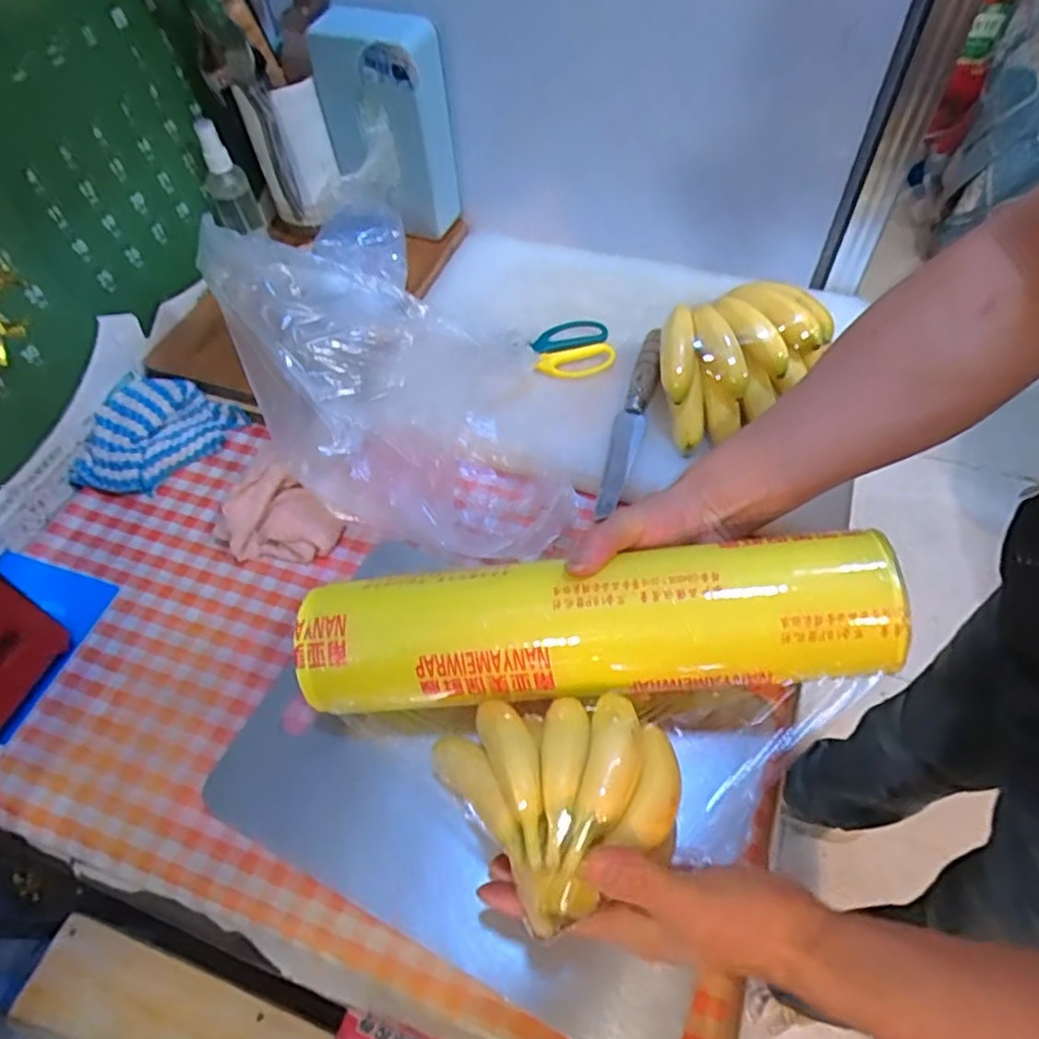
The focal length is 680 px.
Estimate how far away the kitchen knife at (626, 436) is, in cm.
59.9
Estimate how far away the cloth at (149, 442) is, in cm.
63.8
